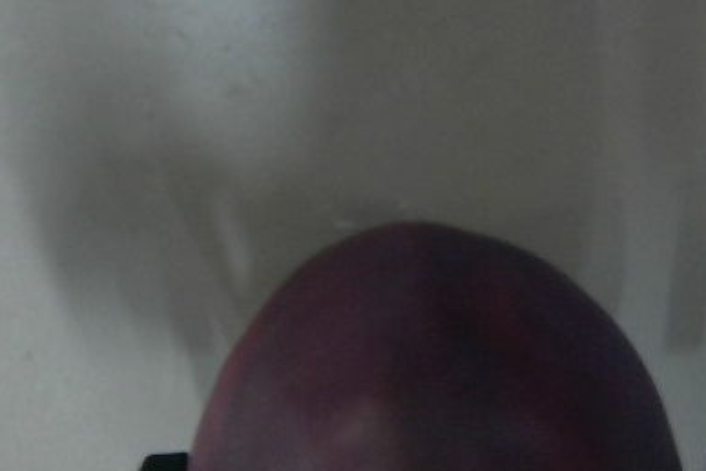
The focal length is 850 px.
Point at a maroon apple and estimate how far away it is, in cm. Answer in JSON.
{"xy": [433, 424], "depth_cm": 11.7}
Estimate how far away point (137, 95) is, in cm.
13.5
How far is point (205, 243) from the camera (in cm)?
14.6
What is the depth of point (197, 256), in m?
0.15
